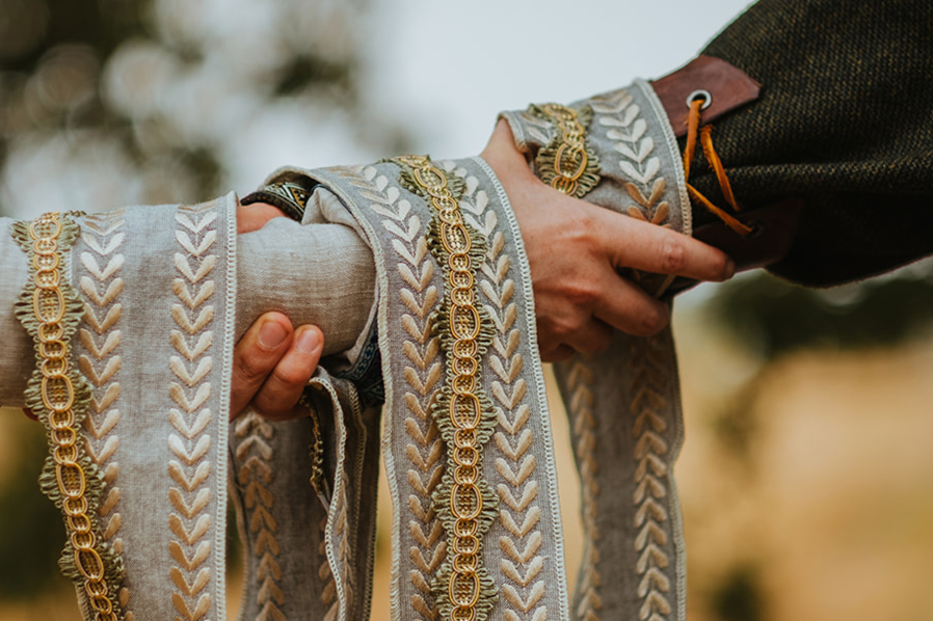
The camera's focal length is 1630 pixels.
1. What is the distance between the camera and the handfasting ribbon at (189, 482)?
About 68.0 cm.
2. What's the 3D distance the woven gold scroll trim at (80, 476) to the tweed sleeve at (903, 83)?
About 41.2 cm.
